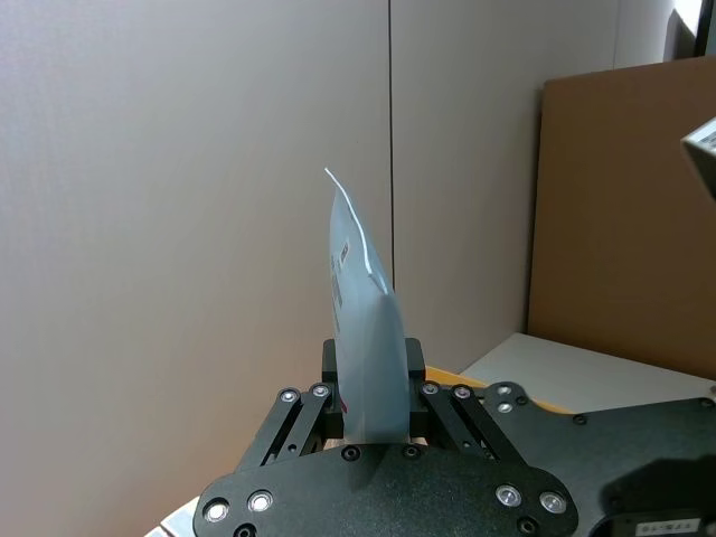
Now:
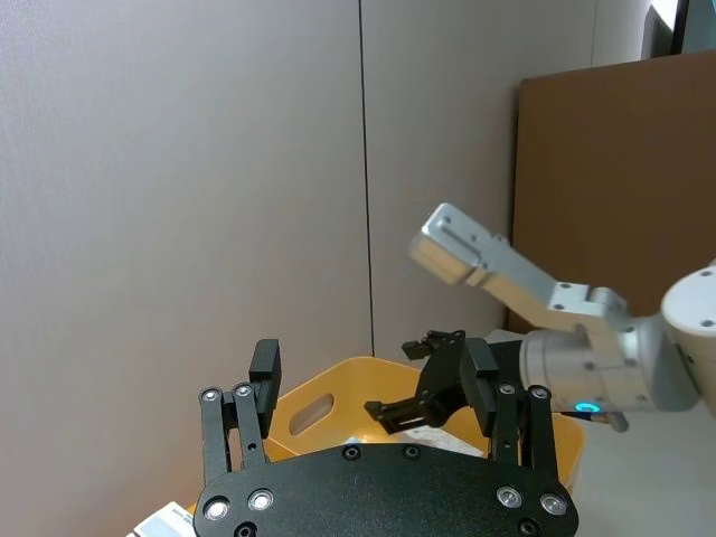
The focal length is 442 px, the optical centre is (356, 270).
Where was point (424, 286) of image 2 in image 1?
[445, 288]
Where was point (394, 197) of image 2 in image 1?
[418, 197]
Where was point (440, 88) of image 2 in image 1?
[464, 88]
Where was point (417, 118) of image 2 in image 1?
[442, 117]
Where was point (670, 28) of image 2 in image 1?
[693, 31]
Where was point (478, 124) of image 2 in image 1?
[501, 125]
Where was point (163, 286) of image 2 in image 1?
[192, 282]
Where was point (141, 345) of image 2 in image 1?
[169, 340]
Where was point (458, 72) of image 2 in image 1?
[482, 72]
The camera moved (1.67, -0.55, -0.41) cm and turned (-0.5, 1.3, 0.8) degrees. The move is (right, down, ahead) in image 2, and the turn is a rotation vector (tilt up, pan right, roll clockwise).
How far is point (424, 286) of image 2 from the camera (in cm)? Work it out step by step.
Same point in image 1: (445, 288)
Lens distortion: small
With the camera's turn undone = (445, 288) rotated by (0.5, -1.3, -0.8) degrees = (435, 283)
Parallax in x = 435 - 424 = 11 px
Pixels from centre = 435 - 356 = 79 px
Depth = (focal length * move right - pixels from centre * move ahead) / parallax = (442 * 1.67 - 79 * (-0.41)) / 11 = (738.14 - (-32.39)) / 11 = 770.53 / 11 = 70.0 cm
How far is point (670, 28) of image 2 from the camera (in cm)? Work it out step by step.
Same point in image 1: (693, 31)
Lens distortion: small
With the camera's turn undone = (693, 31) rotated by (0.5, -1.3, -0.8) degrees = (676, 25)
Parallax in x = 676 - 670 = 6 px, too small to triangulate
Depth by eye ~ 197.9 cm
